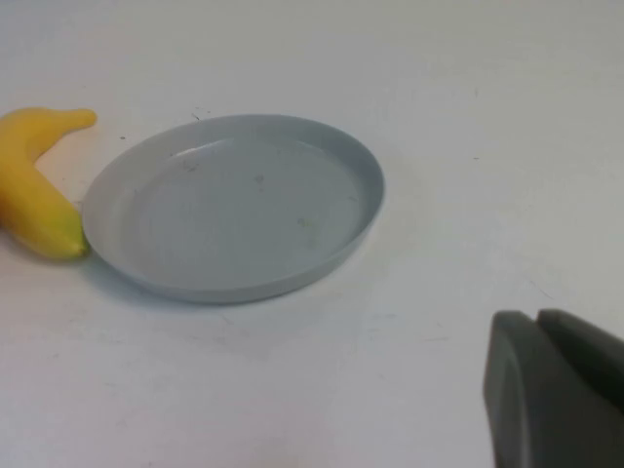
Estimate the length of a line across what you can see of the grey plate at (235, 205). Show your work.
True size ≈ 19.3 cm
Edges: (85, 234), (384, 184)
Size in pixels = √((384 - 85)² + (234 - 184)²) = 303 px
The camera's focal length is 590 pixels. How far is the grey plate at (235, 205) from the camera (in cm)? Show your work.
Distance = focal length × true size / size in pixels = 590 × 19.3 / 303 = 37.6 cm
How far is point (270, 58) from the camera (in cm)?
59.0
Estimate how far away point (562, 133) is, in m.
0.465
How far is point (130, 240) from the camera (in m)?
0.374
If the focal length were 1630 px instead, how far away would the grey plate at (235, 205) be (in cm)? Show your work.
Distance = focal length × true size / size in pixels = 1630 × 19.3 / 303 = 103.8 cm
